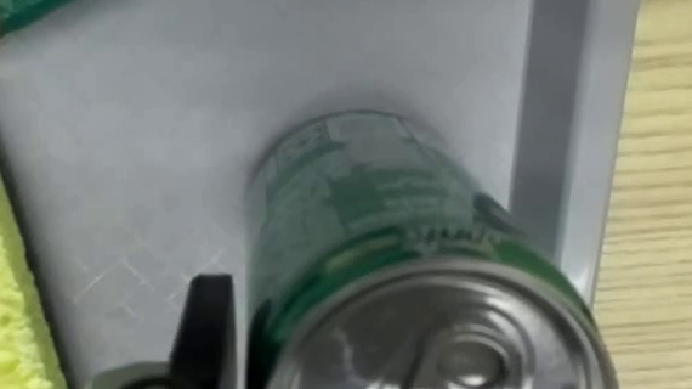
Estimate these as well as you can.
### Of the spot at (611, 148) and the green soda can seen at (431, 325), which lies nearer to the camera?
The green soda can seen at (431, 325)

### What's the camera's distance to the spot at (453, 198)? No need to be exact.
15 centimetres

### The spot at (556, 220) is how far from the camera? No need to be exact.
23 centimetres

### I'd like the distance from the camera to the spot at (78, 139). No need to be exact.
22 centimetres

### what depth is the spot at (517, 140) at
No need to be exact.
23 centimetres

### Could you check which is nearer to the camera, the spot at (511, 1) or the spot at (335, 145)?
The spot at (335, 145)

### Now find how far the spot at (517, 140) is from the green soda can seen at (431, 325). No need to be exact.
11 centimetres

